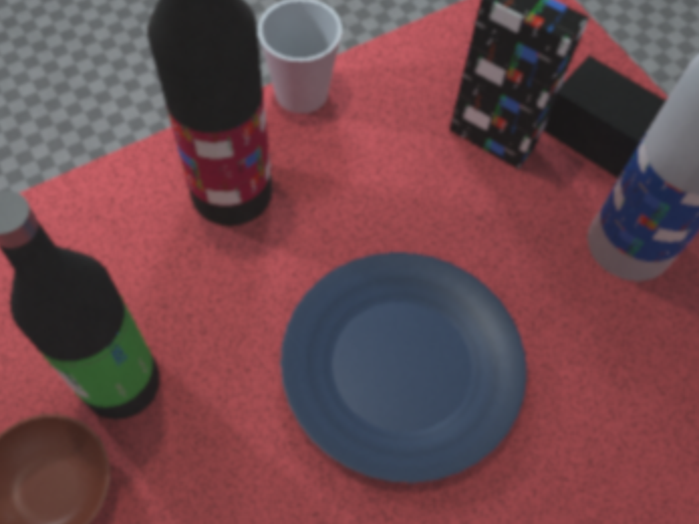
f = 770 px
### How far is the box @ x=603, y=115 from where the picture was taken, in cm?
81.0 cm

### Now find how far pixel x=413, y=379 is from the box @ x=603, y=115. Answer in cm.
33.8 cm

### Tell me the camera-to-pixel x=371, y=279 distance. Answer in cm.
76.8 cm

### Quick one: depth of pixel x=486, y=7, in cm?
71.4 cm

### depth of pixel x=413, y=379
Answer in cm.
72.8 cm

